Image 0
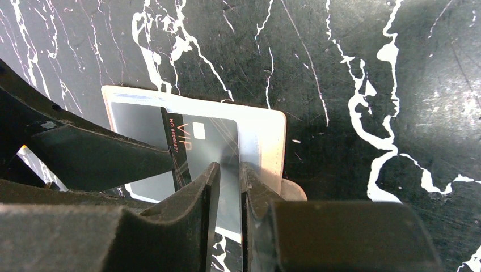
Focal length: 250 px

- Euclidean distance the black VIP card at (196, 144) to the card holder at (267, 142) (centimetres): 5
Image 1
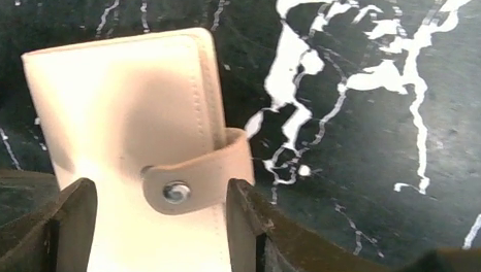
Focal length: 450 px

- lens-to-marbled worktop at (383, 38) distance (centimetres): 16
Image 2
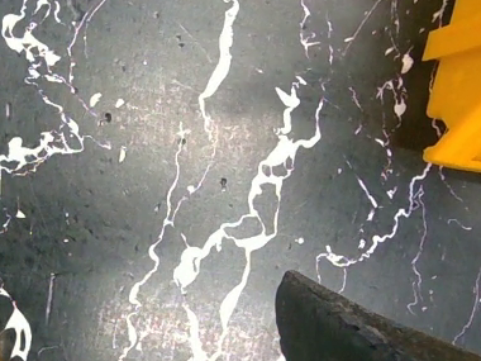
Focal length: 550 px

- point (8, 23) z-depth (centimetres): 24
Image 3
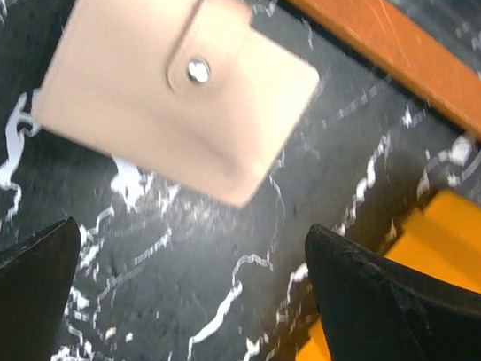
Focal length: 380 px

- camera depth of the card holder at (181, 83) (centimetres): 16
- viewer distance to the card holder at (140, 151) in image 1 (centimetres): 17
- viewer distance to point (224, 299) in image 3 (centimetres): 23
